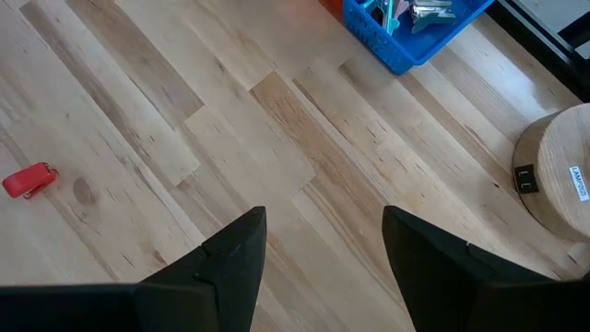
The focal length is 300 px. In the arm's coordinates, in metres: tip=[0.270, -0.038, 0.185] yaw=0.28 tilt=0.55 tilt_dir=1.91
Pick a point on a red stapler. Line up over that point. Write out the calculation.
Red stapler: pixel (28, 180)
Going straight down, the gripper lands at: (317, 221)
Error right in the image ~ -0.279 m
Error up in the image ~ 0.036 m
Image right, in the arm's axes = (cos(yaw), sin(yaw)) = (cos(0.28), sin(0.28)) = (0.961, 0.276)
Image up, in the arm's axes = (-sin(yaw), cos(yaw)) = (-0.276, 0.961)
Move = error right * image right + error up * image up = -0.279 * (0.961, 0.276) + 0.036 * (-0.276, 0.961) = (-0.278, -0.042) m
New position = tip + move = (0.270, -0.038) + (-0.278, -0.042) = (-0.008, -0.080) m
Length of the move = sqrt((-0.278)**2 + (-0.042)**2) = 0.281 m
Lined up before the move (within 0.02 m)? 0.281 >= 0.02, so no
